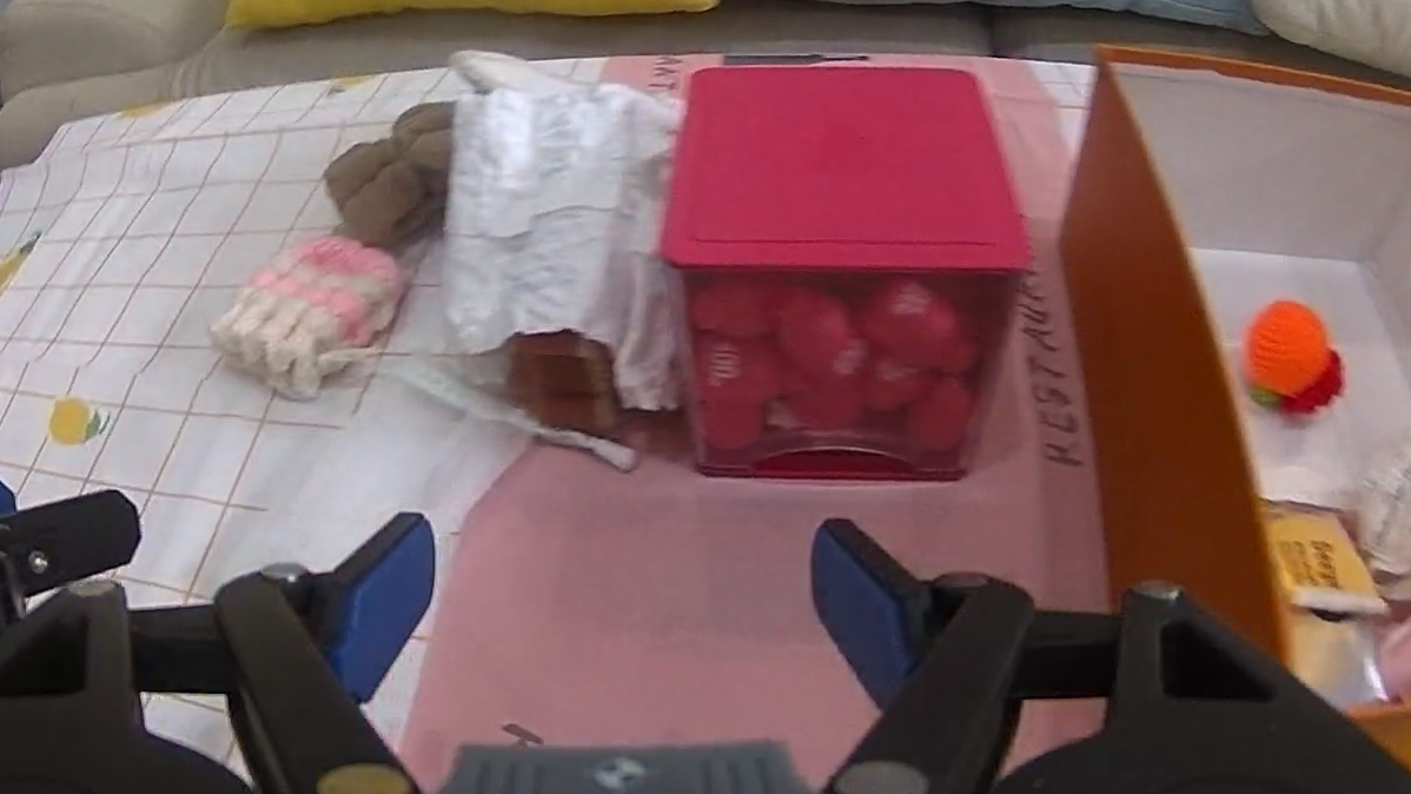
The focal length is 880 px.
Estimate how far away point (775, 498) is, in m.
0.341
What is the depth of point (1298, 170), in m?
0.343
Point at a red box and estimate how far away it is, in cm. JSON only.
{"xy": [845, 225], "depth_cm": 27.3}
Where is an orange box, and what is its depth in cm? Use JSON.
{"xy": [1230, 187], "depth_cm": 36.3}
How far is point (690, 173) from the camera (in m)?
0.300
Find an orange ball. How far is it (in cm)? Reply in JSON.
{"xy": [1289, 346], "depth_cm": 30.3}
